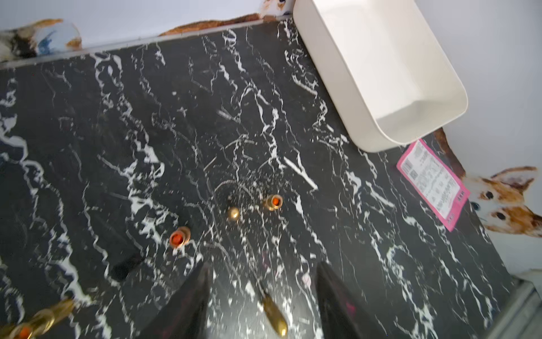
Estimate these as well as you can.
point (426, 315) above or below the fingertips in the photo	below
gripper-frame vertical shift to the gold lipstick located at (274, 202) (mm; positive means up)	-81
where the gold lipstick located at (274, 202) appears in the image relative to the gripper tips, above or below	above
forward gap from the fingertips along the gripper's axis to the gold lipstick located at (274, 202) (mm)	161
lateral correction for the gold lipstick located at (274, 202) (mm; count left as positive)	-13
